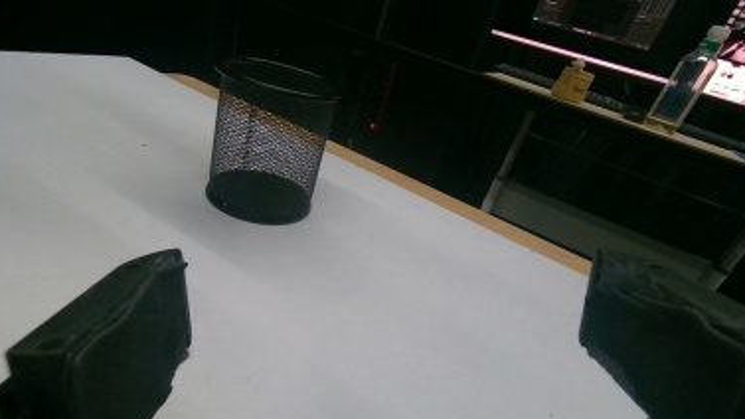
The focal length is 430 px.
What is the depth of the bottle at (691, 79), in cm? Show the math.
Physical size ≈ 7.8 cm
Edge pixels: (676, 69), (704, 88)
Size in the image = √((704 − 676)² + (88 − 69)²) = 34 px
Depth = focal length × physical size ÷ size in the image = 430 × 7.8 ÷ 34 = 98.6 cm
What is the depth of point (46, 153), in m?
0.319
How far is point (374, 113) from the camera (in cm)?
187.6
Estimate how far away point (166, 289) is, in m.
0.078
